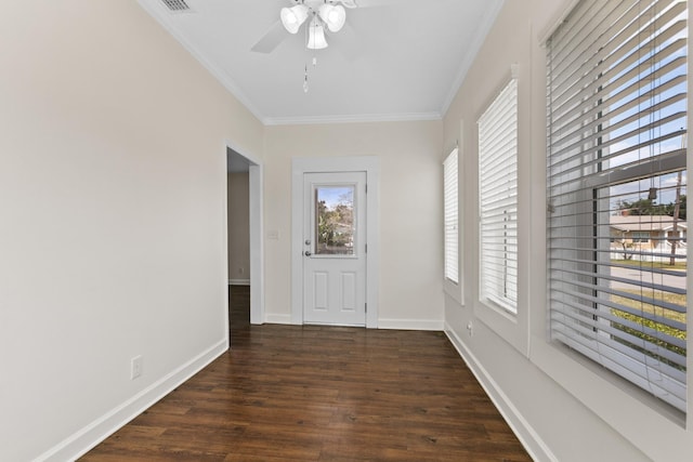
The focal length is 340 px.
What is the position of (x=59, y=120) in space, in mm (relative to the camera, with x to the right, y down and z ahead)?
(-1371, -527, 1608)

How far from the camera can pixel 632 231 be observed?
112 cm

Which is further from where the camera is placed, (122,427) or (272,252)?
(272,252)

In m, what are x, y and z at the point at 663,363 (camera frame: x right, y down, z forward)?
(0.96, 0.40, 1.02)

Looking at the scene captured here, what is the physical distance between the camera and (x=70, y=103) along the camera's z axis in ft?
5.48

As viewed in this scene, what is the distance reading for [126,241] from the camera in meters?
2.02

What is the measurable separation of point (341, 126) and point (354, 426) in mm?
3295

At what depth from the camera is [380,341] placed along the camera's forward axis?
363cm

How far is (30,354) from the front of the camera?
4.89ft

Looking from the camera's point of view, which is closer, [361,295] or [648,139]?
[648,139]

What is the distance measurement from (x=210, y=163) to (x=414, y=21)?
6.54 ft

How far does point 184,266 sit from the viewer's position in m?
2.63

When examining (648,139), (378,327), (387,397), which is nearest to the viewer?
(648,139)

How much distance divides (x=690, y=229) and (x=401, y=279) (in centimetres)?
330

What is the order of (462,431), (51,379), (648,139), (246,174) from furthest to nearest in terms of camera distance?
(246,174) > (462,431) > (51,379) > (648,139)

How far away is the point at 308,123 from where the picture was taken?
4234 mm

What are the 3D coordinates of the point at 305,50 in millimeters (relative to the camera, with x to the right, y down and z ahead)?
(-326, -1453, 2711)

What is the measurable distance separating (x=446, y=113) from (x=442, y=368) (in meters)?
2.69

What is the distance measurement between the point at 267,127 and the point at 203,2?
7.04 ft

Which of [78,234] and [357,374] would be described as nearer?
[78,234]

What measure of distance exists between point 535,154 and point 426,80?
1865 millimetres

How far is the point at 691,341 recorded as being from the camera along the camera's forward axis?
87 centimetres

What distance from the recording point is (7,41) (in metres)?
1.39
